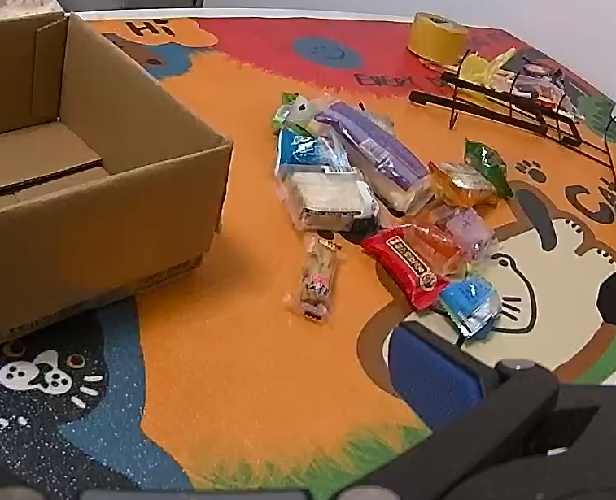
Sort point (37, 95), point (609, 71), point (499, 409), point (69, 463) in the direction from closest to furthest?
point (499, 409), point (69, 463), point (37, 95), point (609, 71)

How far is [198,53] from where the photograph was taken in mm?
640

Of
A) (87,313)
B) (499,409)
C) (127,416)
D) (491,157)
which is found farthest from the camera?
(491,157)

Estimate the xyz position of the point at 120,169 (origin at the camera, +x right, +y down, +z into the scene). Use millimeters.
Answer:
(-134, -57, 421)

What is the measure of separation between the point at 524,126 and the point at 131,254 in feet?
1.86

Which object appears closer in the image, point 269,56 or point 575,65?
point 269,56

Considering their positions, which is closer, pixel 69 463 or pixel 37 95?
pixel 69 463

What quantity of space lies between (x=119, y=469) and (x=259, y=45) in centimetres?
55.7

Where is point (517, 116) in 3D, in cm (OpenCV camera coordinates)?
(27.9, -16.5, 75.0)

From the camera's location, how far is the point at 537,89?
2.689ft

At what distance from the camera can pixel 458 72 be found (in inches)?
31.59

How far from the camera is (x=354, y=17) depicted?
2.899 ft

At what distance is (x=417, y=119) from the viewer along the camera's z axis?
2.150ft

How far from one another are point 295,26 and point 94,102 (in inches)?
17.18

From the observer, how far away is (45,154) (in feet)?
1.39

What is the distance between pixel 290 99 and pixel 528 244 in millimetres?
259

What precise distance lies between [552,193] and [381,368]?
1.157ft

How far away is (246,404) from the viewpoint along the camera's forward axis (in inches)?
12.97

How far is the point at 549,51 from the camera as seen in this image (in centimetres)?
108.9

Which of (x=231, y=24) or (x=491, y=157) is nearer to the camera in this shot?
(x=491, y=157)

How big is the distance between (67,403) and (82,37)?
26.7 centimetres

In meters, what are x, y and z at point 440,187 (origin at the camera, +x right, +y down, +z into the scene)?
(0.109, -0.049, 0.489)

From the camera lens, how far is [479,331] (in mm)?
418
